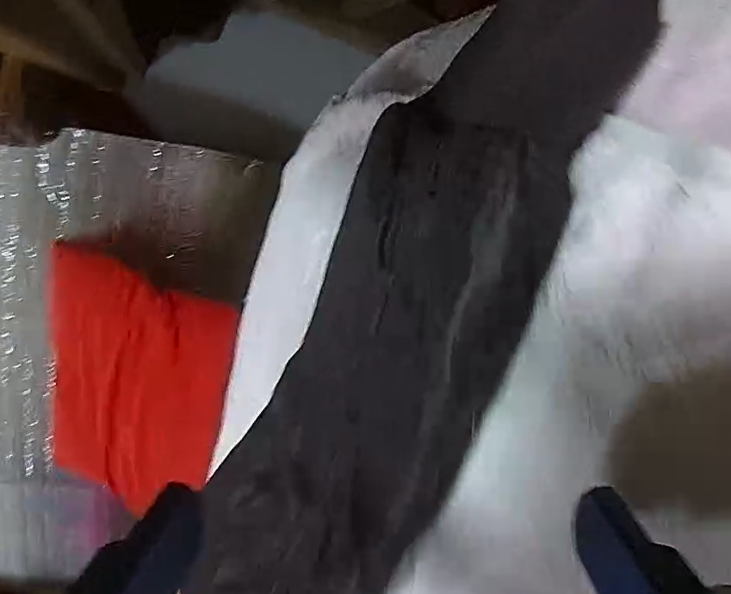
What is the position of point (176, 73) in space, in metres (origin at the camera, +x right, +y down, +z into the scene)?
(-0.305, -0.366, 0.766)

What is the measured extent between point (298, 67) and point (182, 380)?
0.53 m

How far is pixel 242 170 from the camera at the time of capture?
2.742 feet

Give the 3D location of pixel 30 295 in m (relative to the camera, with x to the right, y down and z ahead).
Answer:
(-0.563, -0.014, 0.762)

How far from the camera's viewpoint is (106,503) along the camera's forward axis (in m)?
0.93

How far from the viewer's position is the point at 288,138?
2.851 feet

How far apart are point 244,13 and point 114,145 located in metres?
0.29

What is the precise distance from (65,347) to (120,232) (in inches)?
8.01

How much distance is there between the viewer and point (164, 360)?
26.53 inches

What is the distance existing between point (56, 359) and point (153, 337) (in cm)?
22.7

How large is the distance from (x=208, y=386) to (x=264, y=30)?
56.6 cm

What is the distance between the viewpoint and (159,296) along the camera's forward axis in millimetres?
706

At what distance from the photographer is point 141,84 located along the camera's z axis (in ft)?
2.45

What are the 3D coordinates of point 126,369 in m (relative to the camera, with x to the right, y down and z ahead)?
(-0.341, 0.098, 0.692)

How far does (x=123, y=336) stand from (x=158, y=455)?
0.18 m

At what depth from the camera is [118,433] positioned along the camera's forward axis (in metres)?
0.71

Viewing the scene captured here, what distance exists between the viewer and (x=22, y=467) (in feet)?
2.74

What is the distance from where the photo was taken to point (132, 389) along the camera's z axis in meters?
0.69
